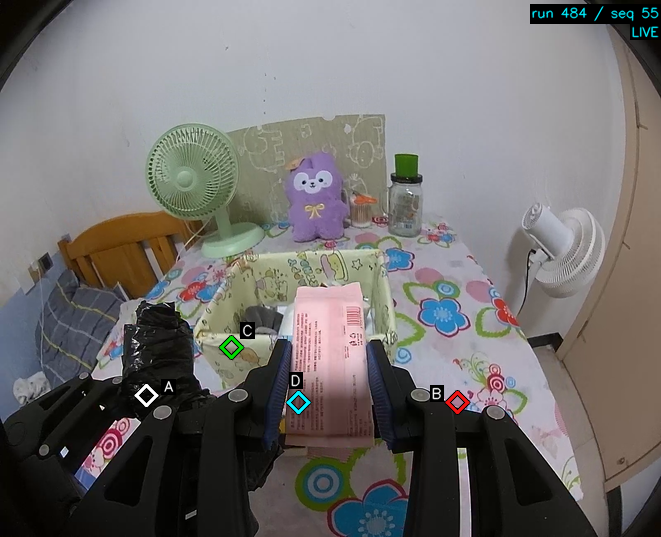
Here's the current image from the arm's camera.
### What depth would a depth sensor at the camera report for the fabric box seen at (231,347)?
8.5 inches

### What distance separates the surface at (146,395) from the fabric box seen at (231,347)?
5.2 inches

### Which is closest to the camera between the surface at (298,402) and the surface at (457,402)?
The surface at (298,402)

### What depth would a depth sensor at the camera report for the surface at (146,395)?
3.3 inches

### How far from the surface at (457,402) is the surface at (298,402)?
8.5 inches

